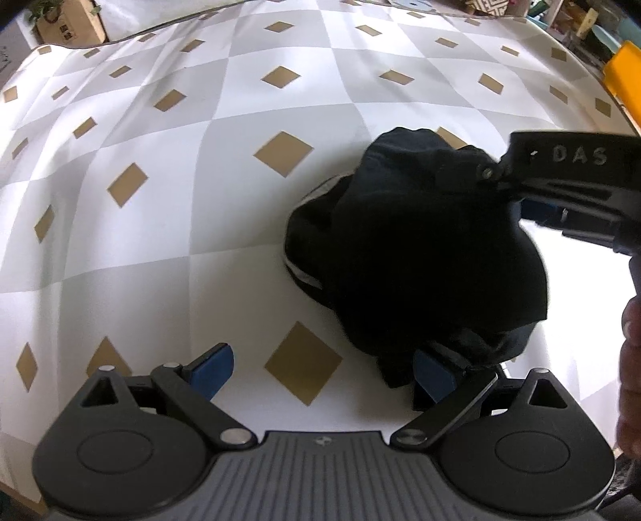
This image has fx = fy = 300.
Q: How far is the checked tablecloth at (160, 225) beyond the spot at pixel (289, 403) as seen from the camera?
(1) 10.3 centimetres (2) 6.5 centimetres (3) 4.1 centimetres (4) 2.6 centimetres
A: 3
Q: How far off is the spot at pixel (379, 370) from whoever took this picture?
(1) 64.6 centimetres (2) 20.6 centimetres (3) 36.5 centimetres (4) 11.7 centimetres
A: 2
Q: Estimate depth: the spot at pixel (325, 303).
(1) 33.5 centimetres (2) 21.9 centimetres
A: 2
